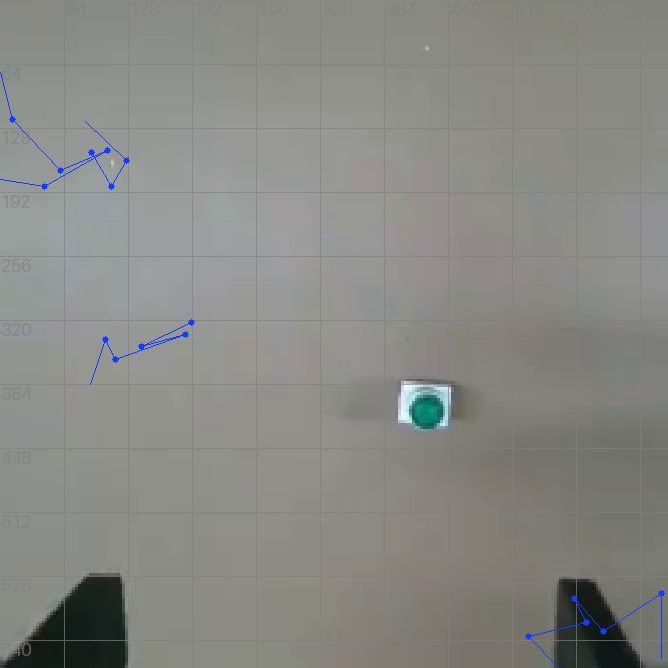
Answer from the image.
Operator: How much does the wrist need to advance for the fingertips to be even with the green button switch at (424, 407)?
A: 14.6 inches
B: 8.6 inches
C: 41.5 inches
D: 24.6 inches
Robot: A
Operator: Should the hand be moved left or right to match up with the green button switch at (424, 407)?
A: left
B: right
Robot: B
